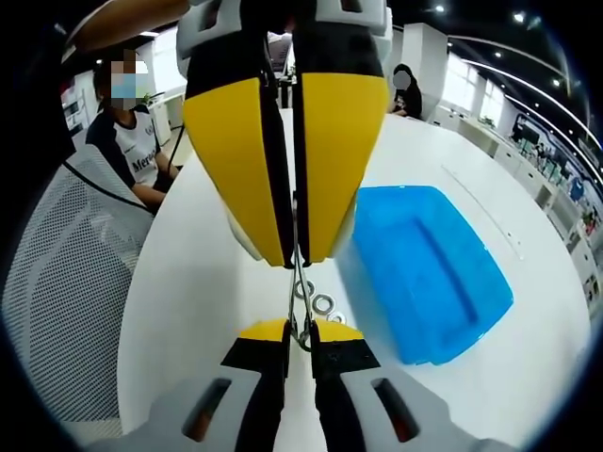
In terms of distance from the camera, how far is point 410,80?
1452 millimetres

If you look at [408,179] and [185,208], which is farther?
[408,179]

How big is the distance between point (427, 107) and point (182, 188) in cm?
248.0

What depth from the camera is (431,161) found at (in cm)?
38.7

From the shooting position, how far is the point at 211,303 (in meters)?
0.154

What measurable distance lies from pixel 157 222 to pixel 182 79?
15.109 feet

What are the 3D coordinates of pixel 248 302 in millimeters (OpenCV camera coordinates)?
(-47, 62, 158)

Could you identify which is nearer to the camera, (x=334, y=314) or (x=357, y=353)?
(x=357, y=353)

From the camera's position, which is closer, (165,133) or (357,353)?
(357,353)

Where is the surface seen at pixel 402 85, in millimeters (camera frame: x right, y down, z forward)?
(1078, -1581, 1543)

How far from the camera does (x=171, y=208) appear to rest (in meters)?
0.240

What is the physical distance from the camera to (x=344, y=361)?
2.56 inches

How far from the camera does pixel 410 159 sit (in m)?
0.375

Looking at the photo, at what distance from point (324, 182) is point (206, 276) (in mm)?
171

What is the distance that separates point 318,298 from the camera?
16.4 centimetres

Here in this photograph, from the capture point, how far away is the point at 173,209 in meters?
0.239

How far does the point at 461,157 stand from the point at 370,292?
593 millimetres

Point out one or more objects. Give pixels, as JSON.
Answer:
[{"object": "thin metal tweezers", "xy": [299, 282]}]
